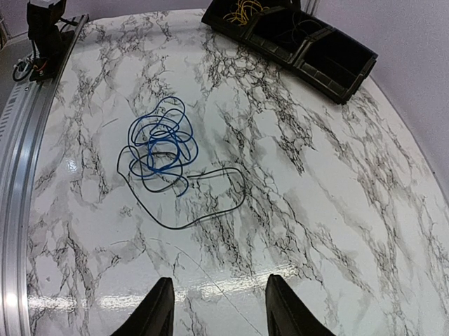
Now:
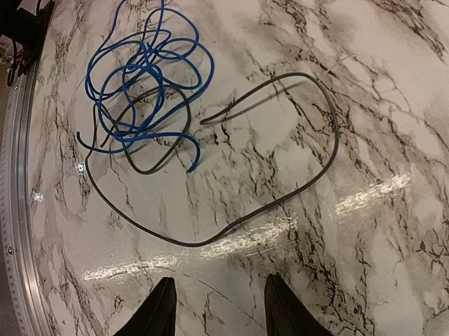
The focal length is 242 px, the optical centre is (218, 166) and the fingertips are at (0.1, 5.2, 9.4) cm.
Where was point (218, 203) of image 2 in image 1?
[190, 212]
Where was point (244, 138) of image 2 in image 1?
[206, 188]
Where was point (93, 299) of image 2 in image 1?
[92, 258]
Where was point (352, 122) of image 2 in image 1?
[251, 192]
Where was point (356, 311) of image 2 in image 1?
[247, 266]
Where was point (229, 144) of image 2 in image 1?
[199, 189]
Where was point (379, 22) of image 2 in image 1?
[276, 153]
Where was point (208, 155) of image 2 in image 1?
[188, 191]
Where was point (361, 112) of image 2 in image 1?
[256, 189]
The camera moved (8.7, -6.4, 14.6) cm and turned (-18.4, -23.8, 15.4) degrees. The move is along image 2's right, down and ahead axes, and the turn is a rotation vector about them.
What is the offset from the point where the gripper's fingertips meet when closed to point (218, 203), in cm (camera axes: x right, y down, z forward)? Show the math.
In image 1: (190, 212)
Lens distortion: small
Corrected for the turn = (190, 212) rotated by (18.4, 23.8, -15.4) degrees = (295, 125)
Shift in y = 125 − 203 = -78 px
Pixels from centre = 125 − 166 = -41 px
Depth = (focal length × move down − pixels from centre × move ahead) ÷ shift = (242 × (-6.4) − (-41) × 14.6) ÷ (-78) = (-1548.8 − (-598.6)) ÷ (-78) = -950.2 ÷ (-78) = 12.2 cm
Right of the camera = (x − centre x) × depth ÷ focal length = (218 − 218) × 12.2 ÷ 242 = 0.0 cm
Down from the camera = (y − centre y) × depth ÷ focal length = (203 − 166) × 12.2 ÷ 242 = 1.9 cm
From the fingertips = (right, down, depth) − fingertips = (0.0, 1.9, 12.2) − (0.1, 5.2, 9.4) = (-0.1, -3.3, 2.8) cm
Between the fingers? no
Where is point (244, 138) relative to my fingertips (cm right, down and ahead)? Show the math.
In image 1: (206, 188)
Lens distortion: small
Corrected for the turn = (206, 188) rotated by (18.4, 23.8, -15.4) degrees = (307, 96)
Shift in x = 307 − 244 = 63 px
Pixels from centre = 307 − 218 = 89 px
Depth = (focal length × move right − pixels from centre × move ahead) ÷ shift = (242 × 8.7 − 89 × 14.6) ÷ 63 = (2105.4 − 1299.4) ÷ 63 = 806 ÷ 63 = 12.8 cm
Right of the camera = (x − centre x) × depth ÷ focal length = (244 − 218) × 12.8 ÷ 242 = 1.4 cm
Down from the camera = (y − centre y) × depth ÷ focal length = (138 − 166) × 12.8 ÷ 242 = -1.5 cm
From the fingertips = (right, down, depth) − fingertips = (1.4, -1.5, 12.8) − (0.1, 5.2, 9.4) = (1.3, -6.7, 3.4) cm
Between the fingers? no
